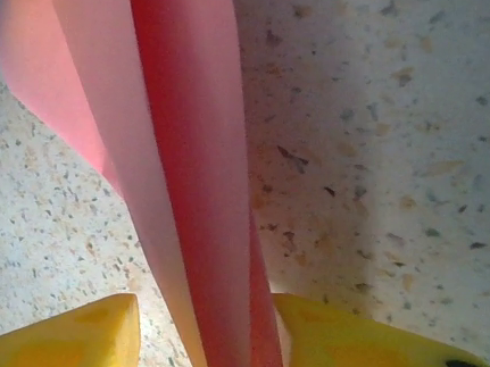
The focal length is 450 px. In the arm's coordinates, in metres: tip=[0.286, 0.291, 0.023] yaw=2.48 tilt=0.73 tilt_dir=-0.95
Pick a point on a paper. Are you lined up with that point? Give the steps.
Paper: pixel (181, 102)
Going straight down, the gripper lands at: (205, 313)
Offset right in the picture ≈ -0.008 m
Offset up in the picture ≈ 0.043 m
Picture right, in the arm's axes = (cos(yaw), sin(yaw)) = (cos(2.48), sin(2.48)) = (-0.789, 0.614)
Picture up, in the arm's axes = (-sin(yaw), cos(yaw)) = (-0.614, -0.789)
Move = offset right × picture right + offset up × picture up = -0.008 × (-0.789, 0.614) + 0.043 × (-0.614, -0.789) = (-0.020, -0.039) m
New position = tip + move = (0.286, 0.291) + (-0.020, -0.039) = (0.266, 0.252) m
Distance to move = √((-0.020)² + (-0.039)²) = 0.044 m
Lined up (within 0.02 m)? 0.044 ≥ 0.02, so no
